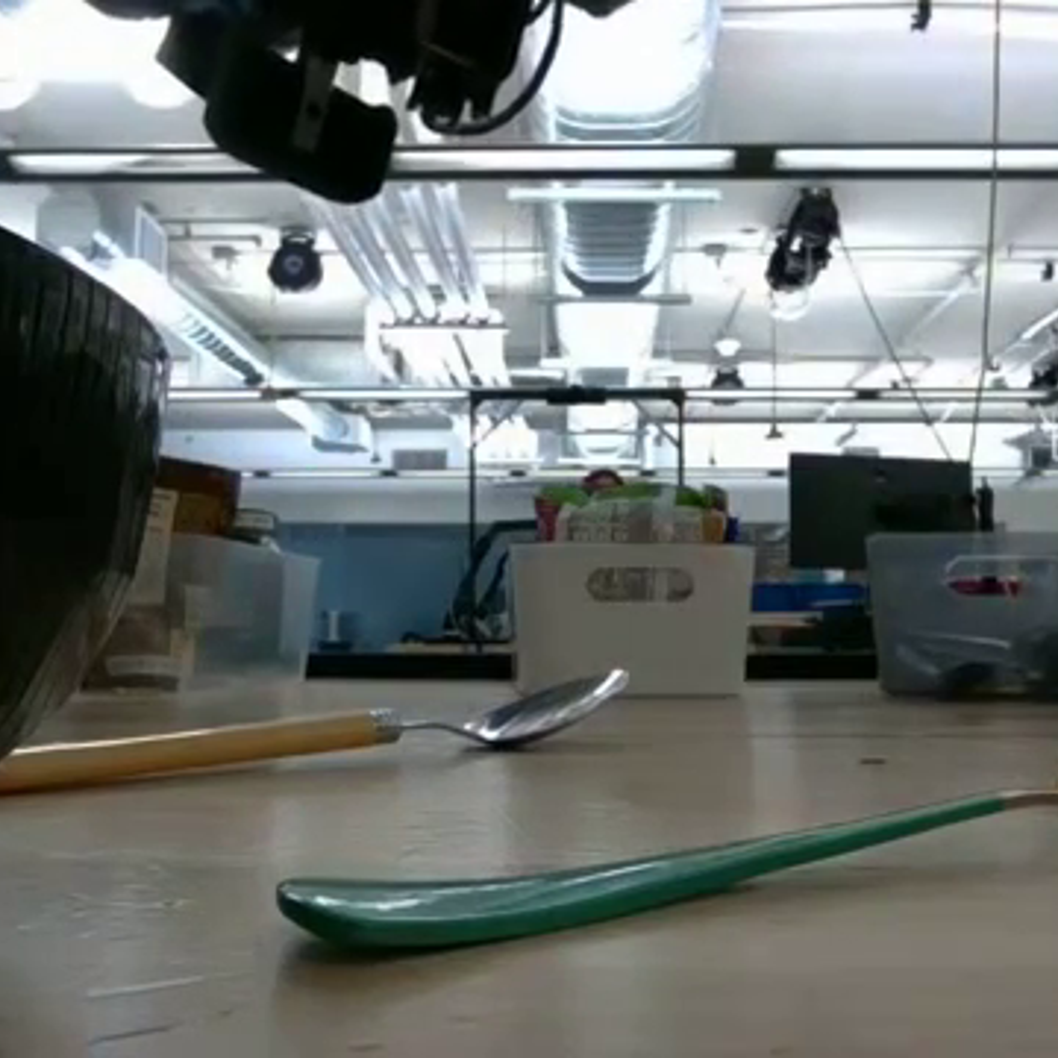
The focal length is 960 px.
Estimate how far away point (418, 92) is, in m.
0.381
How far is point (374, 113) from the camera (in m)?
0.355
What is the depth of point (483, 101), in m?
0.394
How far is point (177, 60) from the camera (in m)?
0.415
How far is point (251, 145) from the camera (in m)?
0.318
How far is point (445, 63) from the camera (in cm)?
38.1
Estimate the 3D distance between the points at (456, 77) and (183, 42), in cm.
12.9
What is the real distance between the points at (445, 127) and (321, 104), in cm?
7.5
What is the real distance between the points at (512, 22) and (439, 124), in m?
0.049
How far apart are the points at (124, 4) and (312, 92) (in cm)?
16.5
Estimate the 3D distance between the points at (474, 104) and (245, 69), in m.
0.106
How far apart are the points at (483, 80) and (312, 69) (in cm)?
8.0
